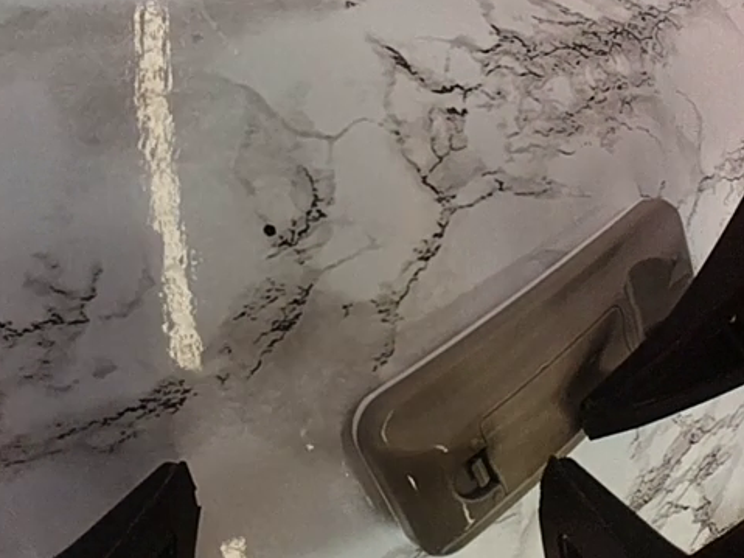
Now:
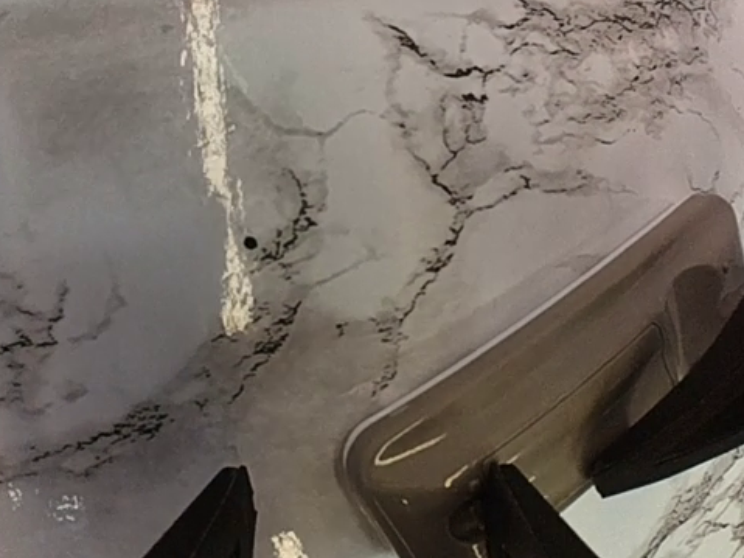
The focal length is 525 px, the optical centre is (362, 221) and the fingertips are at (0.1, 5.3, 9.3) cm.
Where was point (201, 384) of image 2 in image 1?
[223, 360]
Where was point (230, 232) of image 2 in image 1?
[252, 220]
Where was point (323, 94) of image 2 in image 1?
[332, 102]
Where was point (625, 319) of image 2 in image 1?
[589, 299]
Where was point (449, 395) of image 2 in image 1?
[442, 369]
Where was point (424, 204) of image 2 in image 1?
[416, 201]
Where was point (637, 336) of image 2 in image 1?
[601, 316]
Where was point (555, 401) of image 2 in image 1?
[535, 372]
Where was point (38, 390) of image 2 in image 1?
[67, 368]
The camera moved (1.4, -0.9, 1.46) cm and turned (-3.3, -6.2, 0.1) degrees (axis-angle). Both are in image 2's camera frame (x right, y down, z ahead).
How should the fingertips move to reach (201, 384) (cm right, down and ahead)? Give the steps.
In image 1: (223, 360)
Lens distortion: noticeable, but triangulation still works here
Corrected for the turn = (223, 360) rotated by (3.3, 6.2, -0.1) degrees = (284, 326)
Shift in x = 284 − 201 = 83 px
Pixels from centre = 284 − 362 = -78 px
Depth = (focal length × move right − pixels from centre × move ahead) ÷ shift = (525 × 1.4 − (-78) × 1.46) ÷ 83 = (735 − (-113.88)) ÷ 83 = 848.88 ÷ 83 = 10.2 cm
Right of the camera ≈ -3.3 cm
Down from the camera ≈ 3.4 cm
From the fingertips = (right, down, depth) − fingertips = (-3.3, 3.4, 10.2) − (0.1, 5.3, 9.3) = (-3.4, -1.9, 0.9) cm
If I closed now, would that point be between the fingertips? no
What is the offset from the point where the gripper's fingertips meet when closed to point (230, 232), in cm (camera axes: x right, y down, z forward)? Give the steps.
In image 1: (252, 220)
Lens distortion: small
Corrected for the turn = (252, 220) rotated by (3.3, 6.2, -0.1) degrees = (310, 190)
Shift in x = 310 − 230 = 80 px
Pixels from centre = 310 − 362 = -52 px
Depth = (focal length × move right − pixels from centre × move ahead) ÷ shift = (525 × 1.4 − (-52) × 1.46) ÷ 80 = (735 − (-75.92)) ÷ 80 = 810.92 ÷ 80 = 10.1 cm
Right of the camera = (x − centre x) × depth ÷ focal length = (230 − 362) × 10.1 ÷ 525 = -2.5 cm
Down from the camera = (y − centre y) × depth ÷ focal length = (232 − 221) × 10.1 ÷ 525 = 0.2 cm
From the fingertips = (right, down, depth) − fingertips = (-2.5, 0.2, 10.1) − (0.1, 5.3, 9.3) = (-2.6, -5.1, 0.8) cm
If I closed now, would that point be between the fingertips? no
